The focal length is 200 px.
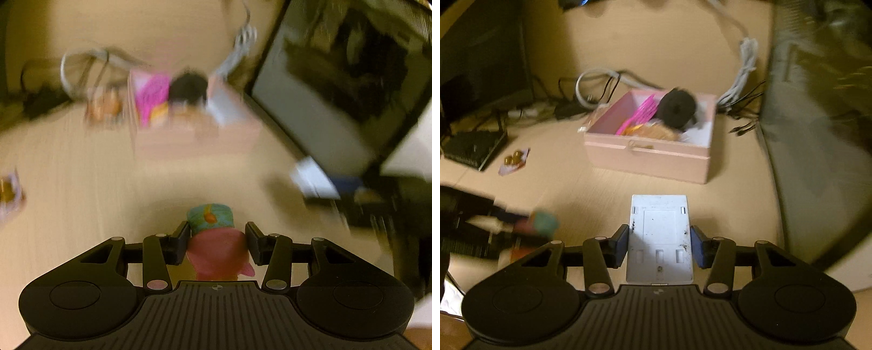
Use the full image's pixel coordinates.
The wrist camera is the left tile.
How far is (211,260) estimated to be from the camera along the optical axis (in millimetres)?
118

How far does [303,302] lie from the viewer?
0.05 meters

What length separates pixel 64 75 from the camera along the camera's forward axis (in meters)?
0.25

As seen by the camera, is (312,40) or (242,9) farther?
(242,9)

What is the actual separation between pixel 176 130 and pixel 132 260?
190mm

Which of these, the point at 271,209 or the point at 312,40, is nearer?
the point at 271,209

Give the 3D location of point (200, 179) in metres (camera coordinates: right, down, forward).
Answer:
(-0.023, 0.005, 0.282)

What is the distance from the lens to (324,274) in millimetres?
59

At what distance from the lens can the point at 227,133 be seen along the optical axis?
0.29 m

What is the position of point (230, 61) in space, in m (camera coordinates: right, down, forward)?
(0.034, -0.281, 0.438)

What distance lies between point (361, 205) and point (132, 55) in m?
0.46

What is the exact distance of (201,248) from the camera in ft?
0.40

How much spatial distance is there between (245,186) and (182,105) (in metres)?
0.18

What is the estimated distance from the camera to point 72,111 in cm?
29.8

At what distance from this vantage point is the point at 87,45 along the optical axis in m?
0.28

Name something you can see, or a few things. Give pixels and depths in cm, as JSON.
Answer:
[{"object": "soft pink-and-teal toy", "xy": [216, 237], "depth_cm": 12.5}]

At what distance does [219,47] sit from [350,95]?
12.57 inches
